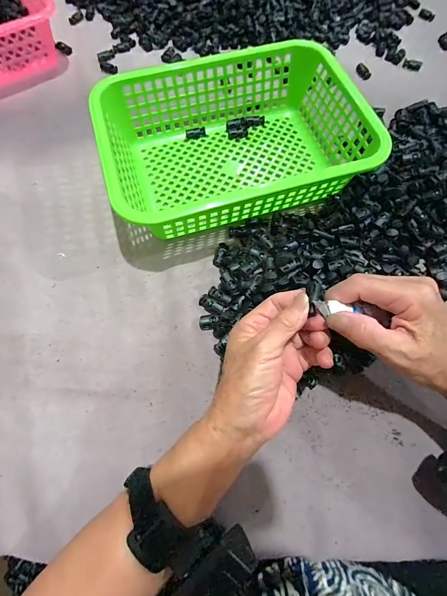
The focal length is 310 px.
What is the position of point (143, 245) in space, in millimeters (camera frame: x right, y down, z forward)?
(-96, -63, 371)

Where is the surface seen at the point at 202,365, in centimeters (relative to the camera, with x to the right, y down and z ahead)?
(-2.0, 6.7, 30.8)

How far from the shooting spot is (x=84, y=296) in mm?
348

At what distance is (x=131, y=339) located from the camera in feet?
1.075

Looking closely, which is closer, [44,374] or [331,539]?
[331,539]

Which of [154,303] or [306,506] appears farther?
[154,303]

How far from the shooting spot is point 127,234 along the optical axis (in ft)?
1.232

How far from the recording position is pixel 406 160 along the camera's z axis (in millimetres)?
380

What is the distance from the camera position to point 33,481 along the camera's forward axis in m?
0.273

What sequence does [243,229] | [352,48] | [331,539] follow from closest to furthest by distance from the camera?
[331,539] → [243,229] → [352,48]

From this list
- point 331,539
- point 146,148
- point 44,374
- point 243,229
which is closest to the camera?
point 331,539

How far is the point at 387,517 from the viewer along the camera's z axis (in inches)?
10.59

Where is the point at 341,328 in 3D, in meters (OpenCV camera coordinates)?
(0.089, 0.023, 0.233)

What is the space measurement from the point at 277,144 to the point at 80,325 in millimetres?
346

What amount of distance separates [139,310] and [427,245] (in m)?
0.328

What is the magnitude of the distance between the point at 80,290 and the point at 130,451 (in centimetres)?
17.9

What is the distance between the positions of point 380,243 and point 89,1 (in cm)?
66.2

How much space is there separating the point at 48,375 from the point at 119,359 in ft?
0.226

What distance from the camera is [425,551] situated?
10.26 inches

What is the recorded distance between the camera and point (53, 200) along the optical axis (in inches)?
15.33

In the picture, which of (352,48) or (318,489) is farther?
(352,48)

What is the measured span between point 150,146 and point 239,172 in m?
0.130

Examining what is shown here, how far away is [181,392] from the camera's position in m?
0.302
